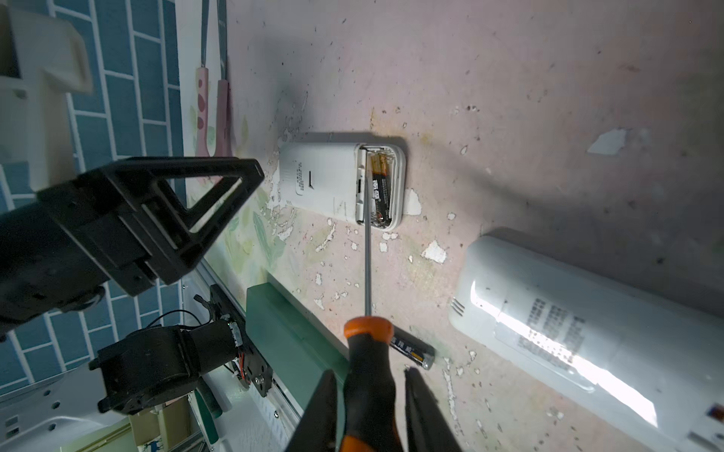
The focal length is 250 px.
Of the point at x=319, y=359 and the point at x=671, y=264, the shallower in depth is the point at x=671, y=264.
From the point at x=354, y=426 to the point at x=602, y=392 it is 110mm.
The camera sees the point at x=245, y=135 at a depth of 307mm.
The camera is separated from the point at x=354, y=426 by 67mm.
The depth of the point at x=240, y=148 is 321mm.
